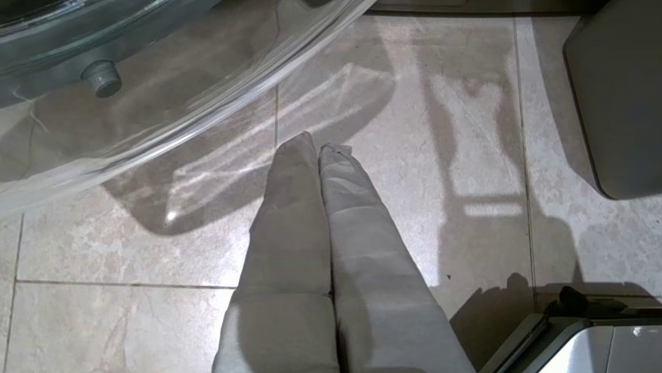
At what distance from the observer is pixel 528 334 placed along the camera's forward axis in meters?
0.419

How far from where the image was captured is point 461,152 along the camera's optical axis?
0.683 meters

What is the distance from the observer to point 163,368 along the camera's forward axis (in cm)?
58.7

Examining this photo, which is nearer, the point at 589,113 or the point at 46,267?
the point at 46,267

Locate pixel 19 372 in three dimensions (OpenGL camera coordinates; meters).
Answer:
(-0.384, -0.230, -0.565)

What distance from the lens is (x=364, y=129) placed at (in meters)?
0.675

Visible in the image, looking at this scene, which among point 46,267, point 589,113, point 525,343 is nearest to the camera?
point 525,343

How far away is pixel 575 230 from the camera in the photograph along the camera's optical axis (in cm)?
67.9

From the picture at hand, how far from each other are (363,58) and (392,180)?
175 mm

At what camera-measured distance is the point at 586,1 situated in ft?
2.254

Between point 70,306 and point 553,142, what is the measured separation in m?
0.668

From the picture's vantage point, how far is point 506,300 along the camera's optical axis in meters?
0.652

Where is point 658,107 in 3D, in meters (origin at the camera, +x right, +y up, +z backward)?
(0.340, 0.083, -0.558)

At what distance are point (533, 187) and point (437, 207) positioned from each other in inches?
5.18

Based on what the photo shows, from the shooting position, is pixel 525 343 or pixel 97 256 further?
pixel 97 256

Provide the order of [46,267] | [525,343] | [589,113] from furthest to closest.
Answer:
1. [589,113]
2. [46,267]
3. [525,343]

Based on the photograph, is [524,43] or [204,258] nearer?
[204,258]

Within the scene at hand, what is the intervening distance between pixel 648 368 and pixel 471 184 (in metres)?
0.316

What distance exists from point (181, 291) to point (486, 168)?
0.430 m

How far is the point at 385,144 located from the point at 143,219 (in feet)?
1.095

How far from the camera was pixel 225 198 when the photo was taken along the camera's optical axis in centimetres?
63.6

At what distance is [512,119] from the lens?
27.53 inches

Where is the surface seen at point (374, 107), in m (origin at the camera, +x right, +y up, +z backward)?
(0.056, 0.107, -0.681)
